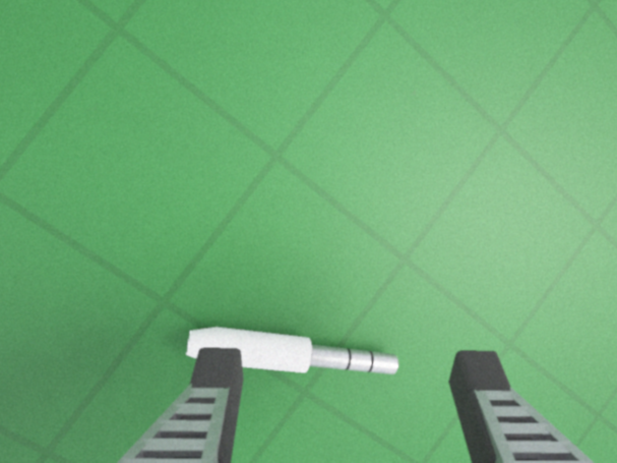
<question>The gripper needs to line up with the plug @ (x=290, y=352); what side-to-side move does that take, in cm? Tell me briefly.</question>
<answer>About 1.5 centimeters left, I think.</answer>
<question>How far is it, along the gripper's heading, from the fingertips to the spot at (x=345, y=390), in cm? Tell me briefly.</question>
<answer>2.4 centimeters forward.</answer>
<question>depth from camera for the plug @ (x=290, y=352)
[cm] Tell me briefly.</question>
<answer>Roughly 13.9 centimeters.</answer>
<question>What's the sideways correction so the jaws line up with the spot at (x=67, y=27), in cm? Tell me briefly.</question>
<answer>7.0 centimeters left or so.</answer>
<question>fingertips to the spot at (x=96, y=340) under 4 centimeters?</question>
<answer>no</answer>
